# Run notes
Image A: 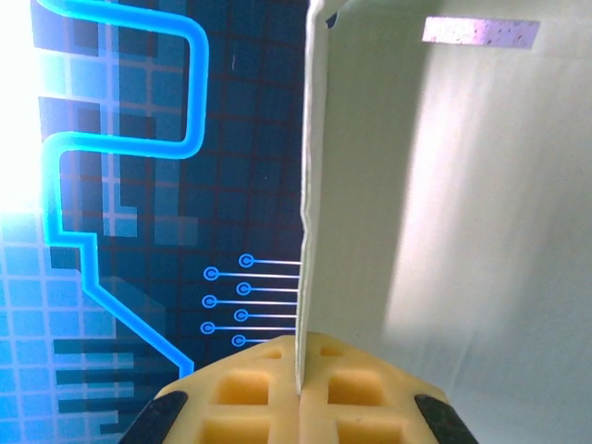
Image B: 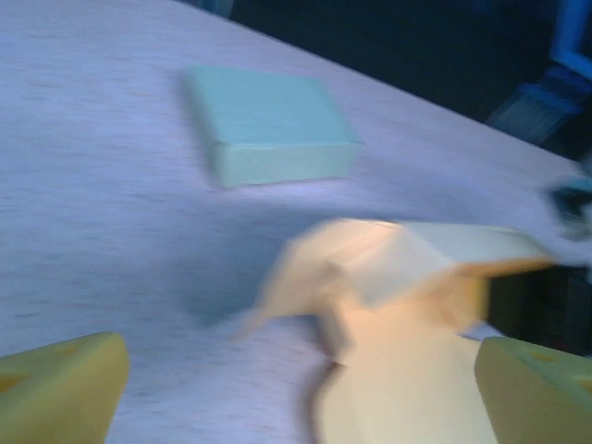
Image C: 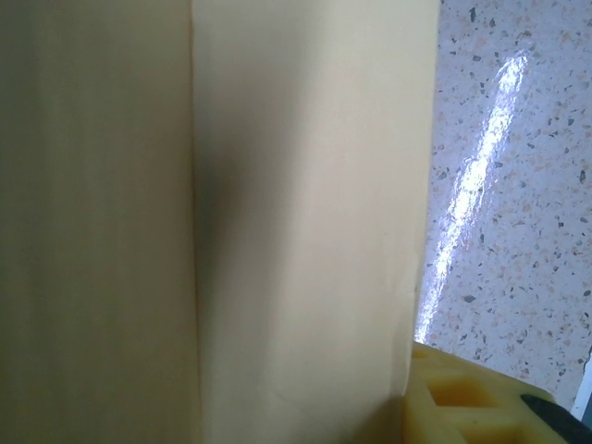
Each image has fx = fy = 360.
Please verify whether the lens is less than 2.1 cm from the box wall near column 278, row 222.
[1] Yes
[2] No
[2] No
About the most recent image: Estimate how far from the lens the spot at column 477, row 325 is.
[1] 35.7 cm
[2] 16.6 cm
[2] 16.6 cm
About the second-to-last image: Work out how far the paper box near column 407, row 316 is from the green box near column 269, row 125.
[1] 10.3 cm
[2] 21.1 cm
[2] 21.1 cm
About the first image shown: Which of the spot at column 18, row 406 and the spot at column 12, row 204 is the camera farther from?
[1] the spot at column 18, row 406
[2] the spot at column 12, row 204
[1] the spot at column 18, row 406
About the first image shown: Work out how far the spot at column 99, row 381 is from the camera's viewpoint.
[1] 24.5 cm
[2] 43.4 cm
[2] 43.4 cm
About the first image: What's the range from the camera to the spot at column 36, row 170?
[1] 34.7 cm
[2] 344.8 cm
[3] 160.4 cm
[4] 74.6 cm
[1] 34.7 cm
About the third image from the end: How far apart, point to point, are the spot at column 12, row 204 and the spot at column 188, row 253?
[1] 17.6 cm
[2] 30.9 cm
[1] 17.6 cm
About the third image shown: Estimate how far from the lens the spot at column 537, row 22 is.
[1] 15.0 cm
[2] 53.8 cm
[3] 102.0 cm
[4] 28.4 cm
[1] 15.0 cm
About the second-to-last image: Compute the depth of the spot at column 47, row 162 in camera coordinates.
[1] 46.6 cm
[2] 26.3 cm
[2] 26.3 cm
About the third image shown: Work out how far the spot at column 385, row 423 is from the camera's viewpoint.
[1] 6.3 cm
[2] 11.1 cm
[1] 6.3 cm
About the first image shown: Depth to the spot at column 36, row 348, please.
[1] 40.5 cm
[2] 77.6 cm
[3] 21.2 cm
[1] 40.5 cm
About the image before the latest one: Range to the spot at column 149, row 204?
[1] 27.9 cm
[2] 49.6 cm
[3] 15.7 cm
[1] 27.9 cm
